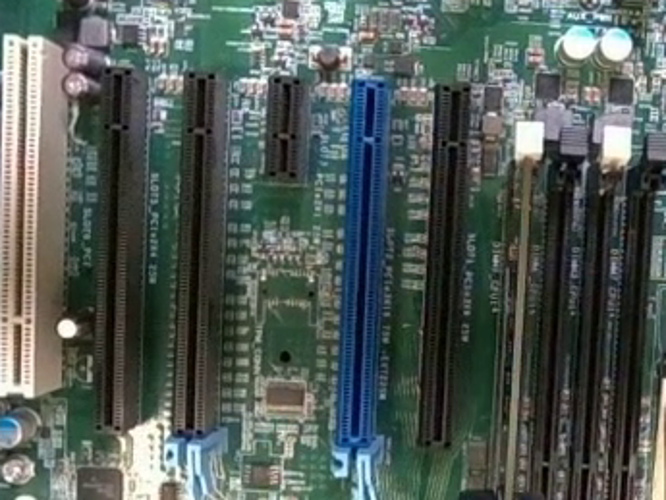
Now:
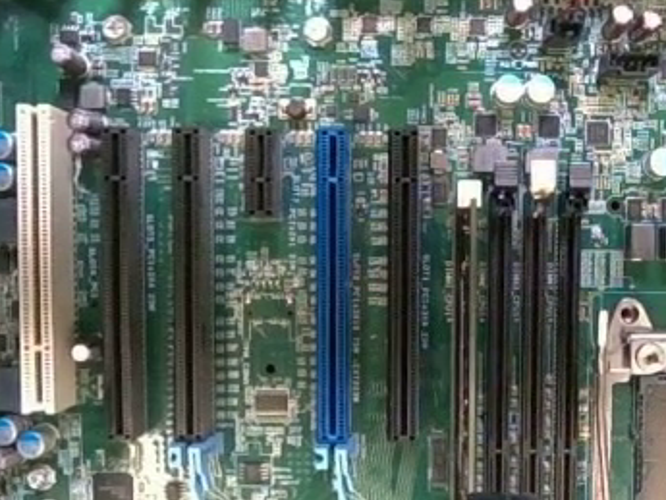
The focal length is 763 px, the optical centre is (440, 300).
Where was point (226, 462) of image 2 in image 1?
[230, 462]
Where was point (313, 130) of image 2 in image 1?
[348, 82]
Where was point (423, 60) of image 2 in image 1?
[478, 8]
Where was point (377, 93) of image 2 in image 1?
[423, 43]
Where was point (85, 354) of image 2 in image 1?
[73, 330]
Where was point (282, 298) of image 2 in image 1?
[303, 276]
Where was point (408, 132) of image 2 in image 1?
[459, 88]
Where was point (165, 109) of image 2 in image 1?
[177, 51]
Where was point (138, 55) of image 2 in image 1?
out of view
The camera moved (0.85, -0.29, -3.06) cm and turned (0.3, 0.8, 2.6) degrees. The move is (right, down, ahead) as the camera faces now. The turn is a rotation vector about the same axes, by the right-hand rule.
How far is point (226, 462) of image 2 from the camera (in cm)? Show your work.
Same point in image 1: (230, 462)
Lens distortion: small
With the camera's turn undone = (230, 462) rotated by (-0.3, -0.8, -2.6) degrees = (226, 476)
Disparity in y = 476 - 462 = 14 px
Pixels from centre = 476 - 300 = 176 px
Depth = (focal length * move down - pixels from centre * move ahead) / disparity = (763 * (-0.29) - 176 * (-3.06)) / 14 = (-221.27 - (-538.56)) / 14 = 317.29 / 14 = 22.7 cm
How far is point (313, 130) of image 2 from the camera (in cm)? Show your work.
Same point in image 1: (348, 82)
Lens distortion: small
With the camera's turn undone = (348, 82) rotated by (-0.3, -0.8, -2.6) degrees = (328, 91)
Disparity in y = 91 - 130 = -39 px
Pixels from centre = 91 - 300 = -209 px
Depth = (focal length * move down - pixels from centre * move ahead) / disparity = (763 * (-0.29) - (-209) * (-3.06)) / (-39) = (-221.27 - 639.54) / (-39) = -860.81 / (-39) = 22.1 cm
